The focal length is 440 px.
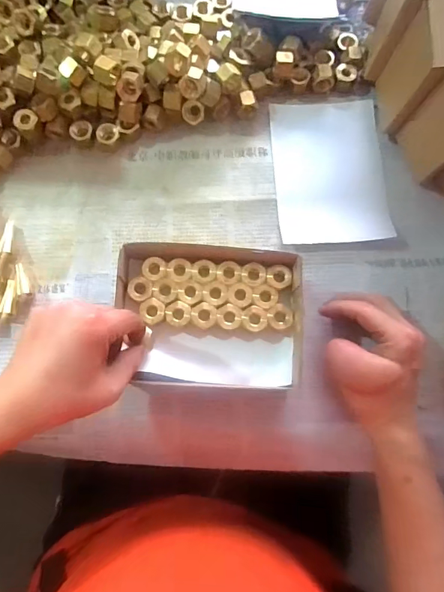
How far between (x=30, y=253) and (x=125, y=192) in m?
0.11

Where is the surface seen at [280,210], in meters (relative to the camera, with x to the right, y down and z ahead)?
(0.057, -0.084, 0.437)

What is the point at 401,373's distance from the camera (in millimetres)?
344

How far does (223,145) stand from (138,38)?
0.14 meters

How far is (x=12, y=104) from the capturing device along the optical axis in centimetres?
41.7

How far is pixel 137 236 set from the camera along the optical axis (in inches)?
16.90

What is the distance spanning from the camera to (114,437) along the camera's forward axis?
1.305 ft

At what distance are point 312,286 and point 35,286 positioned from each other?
10.44 inches

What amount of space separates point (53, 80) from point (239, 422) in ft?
1.19

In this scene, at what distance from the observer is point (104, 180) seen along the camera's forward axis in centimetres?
44.5

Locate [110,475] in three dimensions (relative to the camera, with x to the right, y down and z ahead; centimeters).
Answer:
(-14.1, 22.7, 53.7)

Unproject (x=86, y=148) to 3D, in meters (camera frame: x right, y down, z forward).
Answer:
(-0.140, -0.151, 0.450)

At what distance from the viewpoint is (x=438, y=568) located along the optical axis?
0.34m

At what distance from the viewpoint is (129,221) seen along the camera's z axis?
43.4cm

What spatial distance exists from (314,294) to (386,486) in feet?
0.58

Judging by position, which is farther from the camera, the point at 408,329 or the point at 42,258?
the point at 42,258

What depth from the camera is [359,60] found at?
0.47 meters

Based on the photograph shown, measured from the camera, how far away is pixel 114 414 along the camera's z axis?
38.9cm

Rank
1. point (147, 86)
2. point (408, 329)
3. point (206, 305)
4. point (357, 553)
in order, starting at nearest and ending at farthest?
point (408, 329)
point (206, 305)
point (147, 86)
point (357, 553)

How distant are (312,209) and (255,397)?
192 mm

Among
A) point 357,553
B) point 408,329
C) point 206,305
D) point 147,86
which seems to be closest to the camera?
point 408,329

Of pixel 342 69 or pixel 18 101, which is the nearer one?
pixel 18 101

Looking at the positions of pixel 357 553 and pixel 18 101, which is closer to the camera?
pixel 18 101
